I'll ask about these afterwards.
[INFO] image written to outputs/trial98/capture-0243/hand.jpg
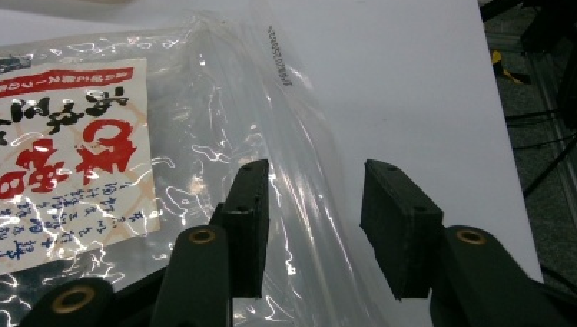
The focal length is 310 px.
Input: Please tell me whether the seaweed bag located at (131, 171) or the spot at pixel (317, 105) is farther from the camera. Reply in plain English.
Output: the spot at pixel (317, 105)
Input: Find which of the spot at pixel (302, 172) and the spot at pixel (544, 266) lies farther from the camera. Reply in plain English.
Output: The spot at pixel (544, 266) lies farther out.
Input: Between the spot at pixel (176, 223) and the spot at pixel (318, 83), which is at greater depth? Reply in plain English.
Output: My answer is the spot at pixel (318, 83).
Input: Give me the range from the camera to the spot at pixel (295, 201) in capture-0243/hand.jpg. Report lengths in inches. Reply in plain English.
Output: It's 5.4 inches away.
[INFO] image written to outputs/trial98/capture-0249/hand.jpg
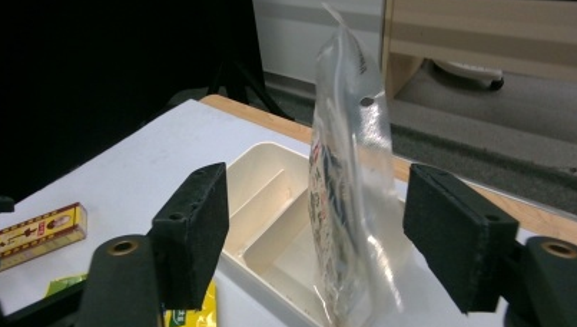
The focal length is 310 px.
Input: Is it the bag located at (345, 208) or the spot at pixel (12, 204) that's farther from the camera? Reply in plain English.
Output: The spot at pixel (12, 204) is the more distant one.
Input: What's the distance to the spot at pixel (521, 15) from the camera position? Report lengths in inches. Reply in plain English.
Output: Looks like 41.7 inches.
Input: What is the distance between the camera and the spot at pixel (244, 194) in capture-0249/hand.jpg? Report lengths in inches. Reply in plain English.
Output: I'd say 16.8 inches.
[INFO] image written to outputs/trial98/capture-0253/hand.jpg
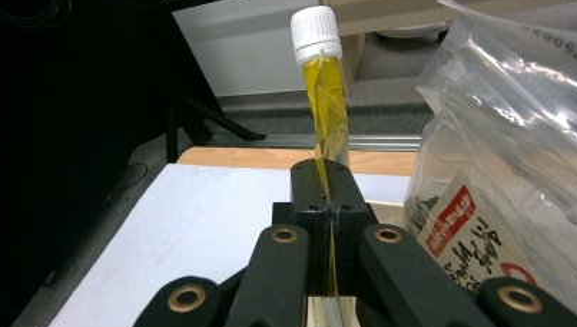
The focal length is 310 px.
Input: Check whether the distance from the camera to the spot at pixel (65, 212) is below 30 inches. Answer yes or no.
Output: no
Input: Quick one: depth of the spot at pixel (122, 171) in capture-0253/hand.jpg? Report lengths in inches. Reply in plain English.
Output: The depth is 59.7 inches.
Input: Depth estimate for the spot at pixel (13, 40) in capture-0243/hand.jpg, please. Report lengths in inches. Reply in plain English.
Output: 7.7 inches or so.
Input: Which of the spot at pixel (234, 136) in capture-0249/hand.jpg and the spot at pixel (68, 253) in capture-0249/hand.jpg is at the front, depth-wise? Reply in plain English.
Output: It's the spot at pixel (68, 253) in capture-0249/hand.jpg.
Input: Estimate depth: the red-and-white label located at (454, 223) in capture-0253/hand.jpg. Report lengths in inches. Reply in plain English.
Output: Close to 6.7 inches.
